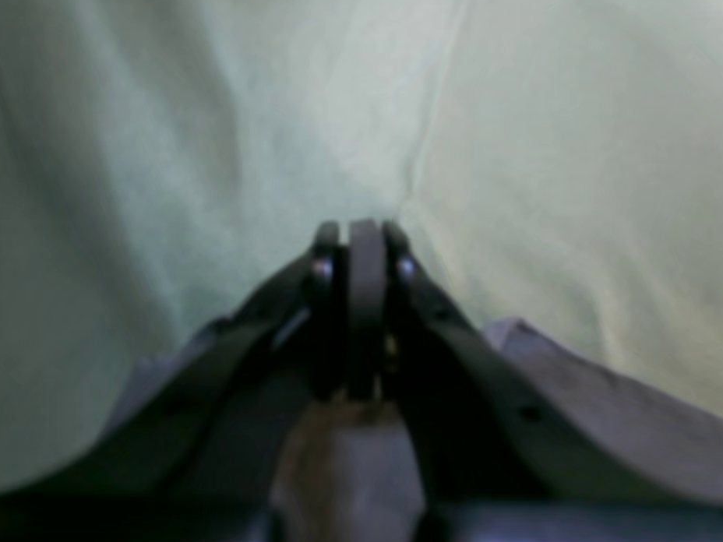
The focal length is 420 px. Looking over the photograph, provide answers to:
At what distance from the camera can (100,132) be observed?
14.4 centimetres

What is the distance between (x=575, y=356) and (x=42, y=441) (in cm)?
19.6

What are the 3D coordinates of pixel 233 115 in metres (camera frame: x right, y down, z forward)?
(-0.049, -0.059, 0.159)

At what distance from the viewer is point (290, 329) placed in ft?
0.28

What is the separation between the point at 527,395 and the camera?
6.7 centimetres

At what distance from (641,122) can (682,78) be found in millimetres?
45

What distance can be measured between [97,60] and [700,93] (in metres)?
0.29

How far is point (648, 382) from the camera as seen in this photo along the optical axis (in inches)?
7.35

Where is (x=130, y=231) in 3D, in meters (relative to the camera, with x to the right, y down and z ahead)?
(-0.078, -0.013, 0.141)

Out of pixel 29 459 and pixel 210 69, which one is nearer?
pixel 29 459

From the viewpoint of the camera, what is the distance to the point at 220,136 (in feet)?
0.51

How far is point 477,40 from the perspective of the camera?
0.20 metres

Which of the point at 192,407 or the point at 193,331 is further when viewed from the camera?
the point at 193,331

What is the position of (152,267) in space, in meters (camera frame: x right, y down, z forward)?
(-0.070, -0.001, 0.140)

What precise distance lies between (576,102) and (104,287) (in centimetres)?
21.8

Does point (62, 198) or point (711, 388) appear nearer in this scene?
point (62, 198)

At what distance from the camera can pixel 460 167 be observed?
18.2cm

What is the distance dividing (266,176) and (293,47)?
5.8cm

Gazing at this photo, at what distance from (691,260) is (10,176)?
11.21 inches

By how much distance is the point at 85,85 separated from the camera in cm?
14.6

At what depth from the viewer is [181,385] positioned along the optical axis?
0.07 metres

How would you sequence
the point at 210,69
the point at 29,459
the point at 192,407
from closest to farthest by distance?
1. the point at 192,407
2. the point at 29,459
3. the point at 210,69

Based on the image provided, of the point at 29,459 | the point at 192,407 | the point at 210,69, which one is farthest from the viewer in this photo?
the point at 210,69
